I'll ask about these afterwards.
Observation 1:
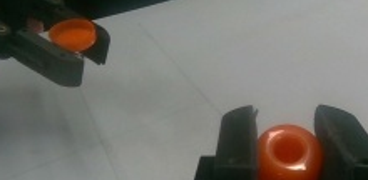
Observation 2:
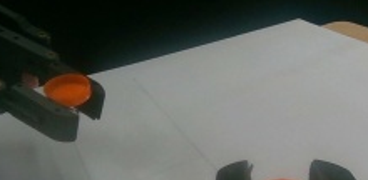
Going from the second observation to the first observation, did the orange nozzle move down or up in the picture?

up

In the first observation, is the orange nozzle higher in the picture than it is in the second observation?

yes

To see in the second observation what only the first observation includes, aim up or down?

down

